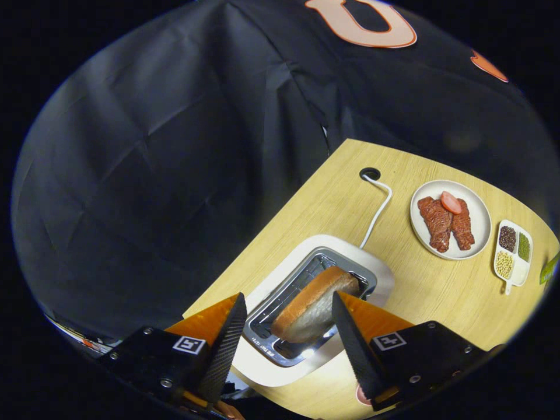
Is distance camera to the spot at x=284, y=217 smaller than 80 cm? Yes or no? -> Yes
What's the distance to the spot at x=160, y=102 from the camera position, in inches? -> 19.1 in
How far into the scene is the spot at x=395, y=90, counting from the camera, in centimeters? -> 42.1 cm
